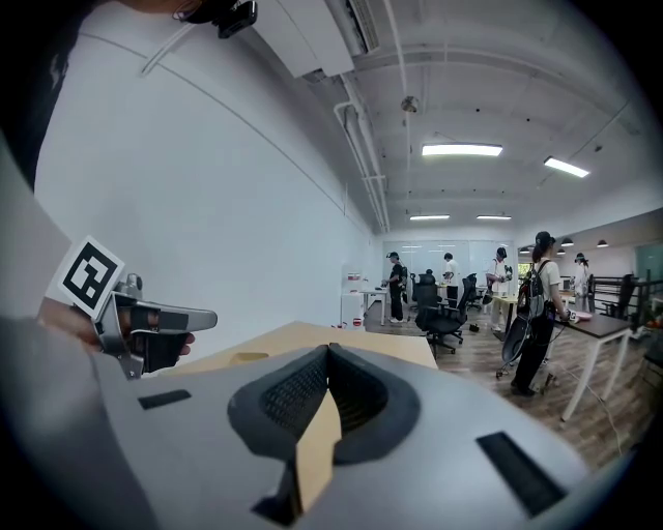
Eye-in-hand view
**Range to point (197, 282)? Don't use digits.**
two feet

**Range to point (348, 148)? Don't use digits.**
seven feet

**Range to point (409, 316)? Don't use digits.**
eleven feet

